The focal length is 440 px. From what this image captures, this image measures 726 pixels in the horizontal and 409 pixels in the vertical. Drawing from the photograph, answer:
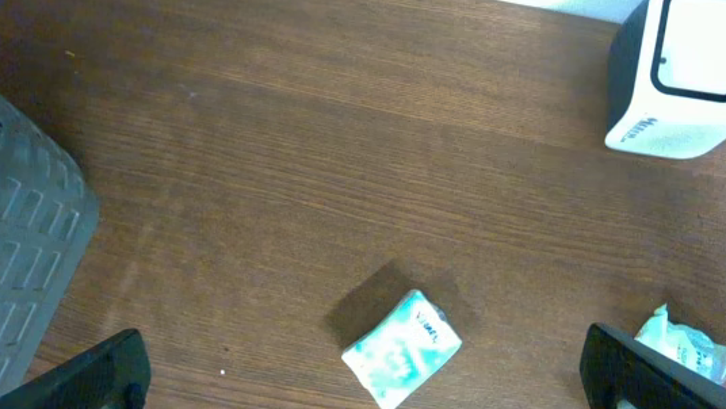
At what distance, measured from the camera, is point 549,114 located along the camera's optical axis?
0.409 metres

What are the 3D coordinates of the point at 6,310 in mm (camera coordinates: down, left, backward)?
(67, 226, -280)

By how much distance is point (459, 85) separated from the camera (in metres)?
0.415

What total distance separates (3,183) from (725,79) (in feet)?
1.666

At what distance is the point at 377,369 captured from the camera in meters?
0.314

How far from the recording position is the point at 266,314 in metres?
0.352

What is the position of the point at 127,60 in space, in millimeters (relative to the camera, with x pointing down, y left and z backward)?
(-136, 222, -412)

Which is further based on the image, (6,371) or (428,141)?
(428,141)

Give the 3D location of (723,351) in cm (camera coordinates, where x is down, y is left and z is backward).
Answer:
(11.3, -27.7, -33.2)

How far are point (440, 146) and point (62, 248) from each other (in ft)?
1.025

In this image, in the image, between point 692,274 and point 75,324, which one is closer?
point 75,324

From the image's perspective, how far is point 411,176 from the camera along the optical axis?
38.8 cm

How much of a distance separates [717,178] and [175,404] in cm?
50.2

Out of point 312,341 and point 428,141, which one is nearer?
point 312,341

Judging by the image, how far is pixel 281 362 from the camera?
1.123 feet

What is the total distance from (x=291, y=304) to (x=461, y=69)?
267 mm

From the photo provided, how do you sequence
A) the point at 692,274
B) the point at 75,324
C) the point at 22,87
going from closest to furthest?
1. the point at 75,324
2. the point at 692,274
3. the point at 22,87

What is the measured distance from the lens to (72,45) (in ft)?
1.362

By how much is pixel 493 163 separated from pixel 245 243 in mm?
227

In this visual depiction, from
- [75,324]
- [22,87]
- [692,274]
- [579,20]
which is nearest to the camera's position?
[75,324]

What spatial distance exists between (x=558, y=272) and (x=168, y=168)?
34.6 centimetres

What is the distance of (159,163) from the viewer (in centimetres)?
38.5

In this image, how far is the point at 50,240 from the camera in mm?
306
